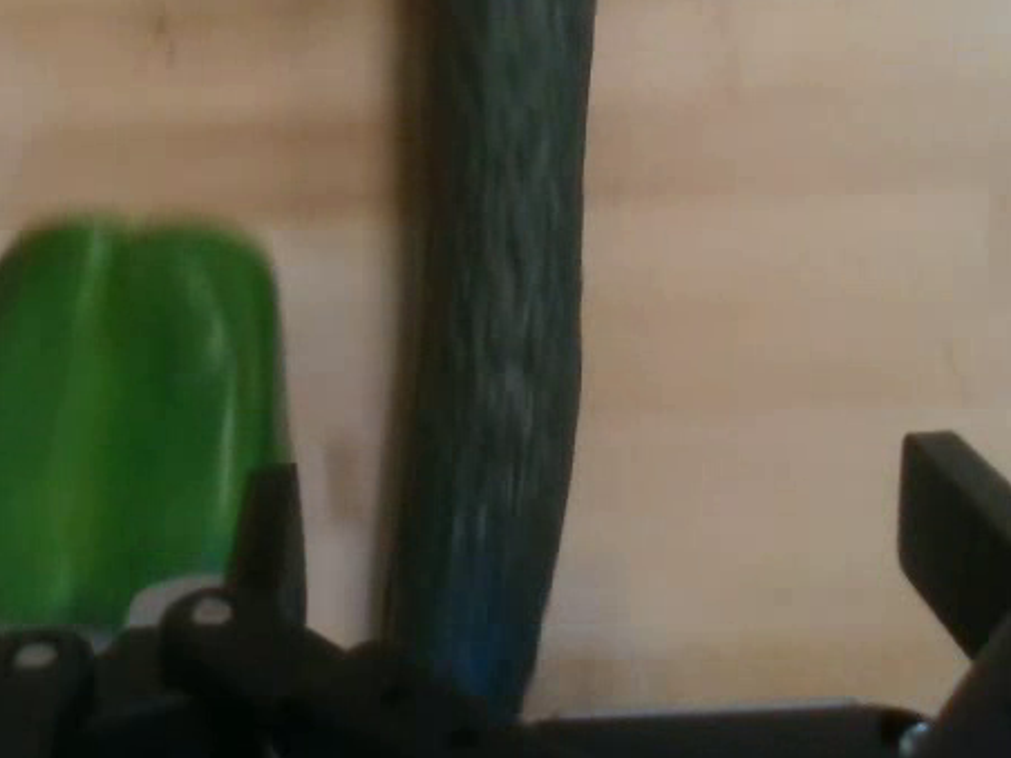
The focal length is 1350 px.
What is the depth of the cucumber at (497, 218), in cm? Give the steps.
Real size ≈ 3.1 cm
Edges: (431, 215), (581, 223)
Size in the image = √((581 − 431)² + (223 − 215)²) = 150 px
Depth = focal length × real size ÷ size in the image = 1350 × 3.1 ÷ 150 = 27.9 cm
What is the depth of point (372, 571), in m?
0.297
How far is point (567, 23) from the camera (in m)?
0.278
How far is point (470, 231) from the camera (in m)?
0.275
